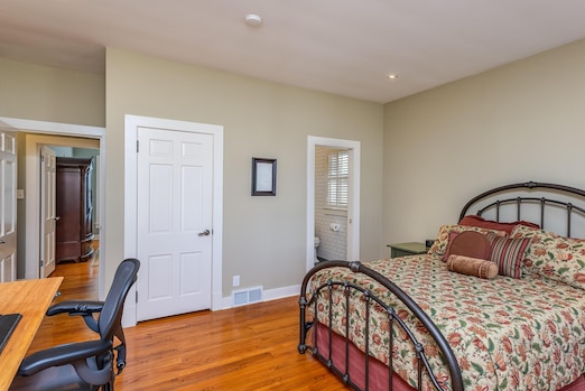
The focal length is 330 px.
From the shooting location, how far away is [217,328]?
328 centimetres

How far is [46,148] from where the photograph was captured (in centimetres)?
509

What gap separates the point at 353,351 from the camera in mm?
2246

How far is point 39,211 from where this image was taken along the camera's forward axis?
4.69 m

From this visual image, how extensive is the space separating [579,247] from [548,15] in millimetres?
1740

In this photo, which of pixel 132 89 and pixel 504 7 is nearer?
pixel 504 7

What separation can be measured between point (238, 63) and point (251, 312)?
8.80 ft

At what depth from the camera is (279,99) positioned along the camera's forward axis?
4.13 metres

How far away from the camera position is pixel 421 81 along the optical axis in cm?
390

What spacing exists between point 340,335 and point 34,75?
4043 millimetres

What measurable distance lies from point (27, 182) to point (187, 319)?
9.68ft

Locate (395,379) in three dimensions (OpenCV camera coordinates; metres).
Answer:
(0.60, 1.07, 1.88)

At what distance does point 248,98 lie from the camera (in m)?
3.95

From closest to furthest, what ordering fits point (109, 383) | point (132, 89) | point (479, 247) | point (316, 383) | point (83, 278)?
point (109, 383) → point (316, 383) → point (479, 247) → point (132, 89) → point (83, 278)

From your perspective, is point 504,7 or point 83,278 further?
point 83,278

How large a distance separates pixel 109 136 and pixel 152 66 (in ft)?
2.70

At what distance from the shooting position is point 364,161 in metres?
4.77

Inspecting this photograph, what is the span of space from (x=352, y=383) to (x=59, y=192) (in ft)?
20.8

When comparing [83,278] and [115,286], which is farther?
[83,278]

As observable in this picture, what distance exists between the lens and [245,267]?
3983 mm

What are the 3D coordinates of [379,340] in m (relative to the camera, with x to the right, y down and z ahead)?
(0.52, 0.87, 1.95)

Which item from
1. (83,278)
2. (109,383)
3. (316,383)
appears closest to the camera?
(109,383)

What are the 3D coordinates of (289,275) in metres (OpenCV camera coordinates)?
(-0.02, 1.03, 4.28)
